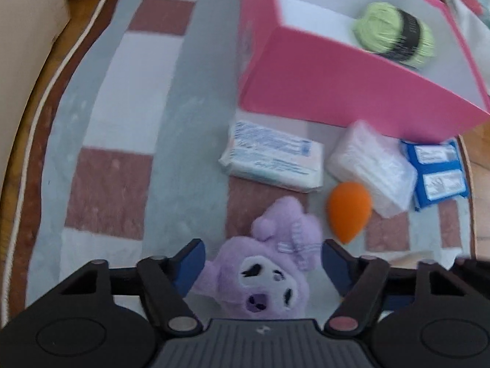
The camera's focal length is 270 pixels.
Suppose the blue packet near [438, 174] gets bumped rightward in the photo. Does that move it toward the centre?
no
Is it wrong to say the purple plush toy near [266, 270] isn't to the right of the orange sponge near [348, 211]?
no
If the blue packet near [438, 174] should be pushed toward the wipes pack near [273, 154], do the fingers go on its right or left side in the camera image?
right
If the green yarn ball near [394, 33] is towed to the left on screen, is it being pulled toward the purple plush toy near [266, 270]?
yes
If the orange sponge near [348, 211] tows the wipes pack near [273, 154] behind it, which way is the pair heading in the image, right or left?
right
